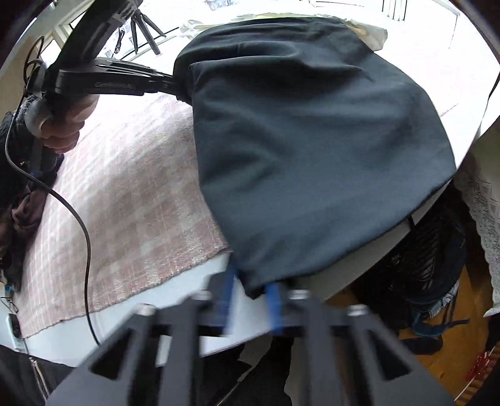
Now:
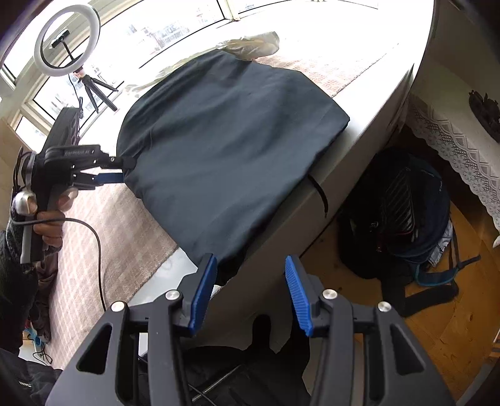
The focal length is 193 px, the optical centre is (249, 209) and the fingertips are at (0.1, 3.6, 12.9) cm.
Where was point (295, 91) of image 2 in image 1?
[419, 106]
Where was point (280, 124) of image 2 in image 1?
[401, 131]
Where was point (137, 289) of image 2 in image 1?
[134, 293]
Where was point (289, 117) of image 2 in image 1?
[410, 130]
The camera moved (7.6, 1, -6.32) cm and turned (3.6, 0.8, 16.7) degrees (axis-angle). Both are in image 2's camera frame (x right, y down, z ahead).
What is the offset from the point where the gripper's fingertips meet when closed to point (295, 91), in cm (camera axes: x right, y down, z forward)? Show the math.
In image 1: (419, 106)
Lens distortion: too large to triangulate
Estimated depth ≈ 20.7 cm
Right of the camera ≈ 5.9 cm
Down from the camera ≈ -15.1 cm
From the fingertips = (right, down, depth) − fingertips = (5.9, -15.1, 20.7) − (0.1, 3.6, 12.9) = (5.8, -18.7, 7.8) cm
Between the fingers? no
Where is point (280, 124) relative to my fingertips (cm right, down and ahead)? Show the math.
In image 1: (401, 131)
Lens distortion: too large to triangulate
Estimated depth ≈ 20.1 cm
Right of the camera ≈ 3.5 cm
Down from the camera ≈ -9.7 cm
From the fingertips = (right, down, depth) − fingertips = (3.5, -9.7, 20.1) − (0.1, 3.6, 12.9) = (3.4, -13.3, 7.2) cm
Between the fingers? no
